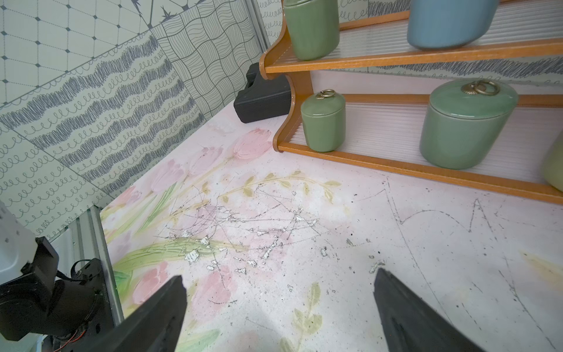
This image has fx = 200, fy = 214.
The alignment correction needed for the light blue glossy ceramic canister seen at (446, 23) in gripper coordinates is 166 mm right and 123 mm up.
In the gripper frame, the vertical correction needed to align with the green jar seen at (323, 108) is 32 mm up.
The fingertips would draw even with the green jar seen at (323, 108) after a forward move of 262 mm.
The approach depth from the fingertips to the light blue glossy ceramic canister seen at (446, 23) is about 177 mm.
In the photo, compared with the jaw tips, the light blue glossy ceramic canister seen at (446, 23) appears higher.
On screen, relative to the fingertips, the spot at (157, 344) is lower.
